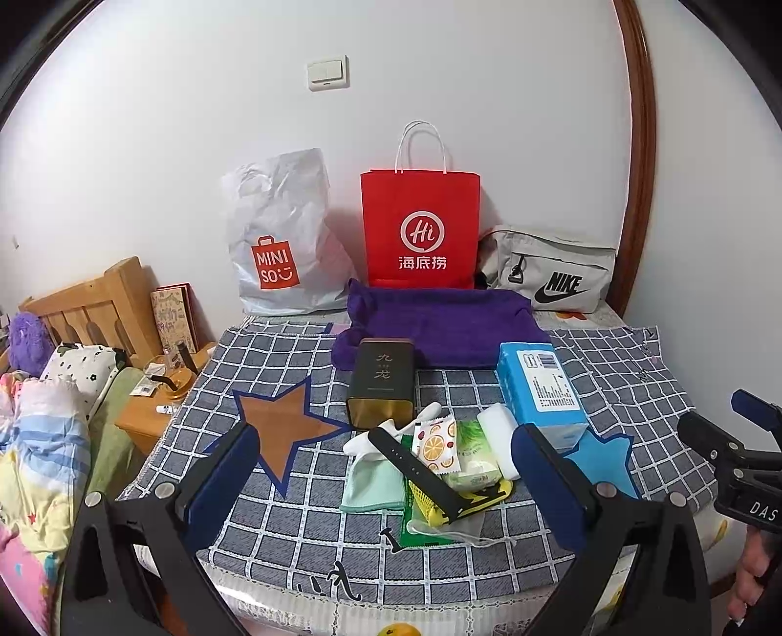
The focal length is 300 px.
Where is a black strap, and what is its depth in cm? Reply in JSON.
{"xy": [415, 469], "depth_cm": 27.7}
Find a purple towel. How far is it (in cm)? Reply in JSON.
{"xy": [440, 322], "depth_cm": 56.9}
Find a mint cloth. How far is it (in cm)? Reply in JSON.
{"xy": [377, 484], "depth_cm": 29.8}
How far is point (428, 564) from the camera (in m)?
0.23
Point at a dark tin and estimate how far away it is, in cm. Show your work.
Pixel: (384, 381)
Opposite edges: (349, 383), (415, 385)
Span in pixels = √((415 - 349)² + (385 - 383)²) = 66 px
Real span ≈ 8.0 cm
Depth = focal length · real span / span in pixels = 300 · 8.0 / 66 = 36.4 cm
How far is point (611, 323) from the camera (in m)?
0.58
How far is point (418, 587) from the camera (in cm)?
20.9
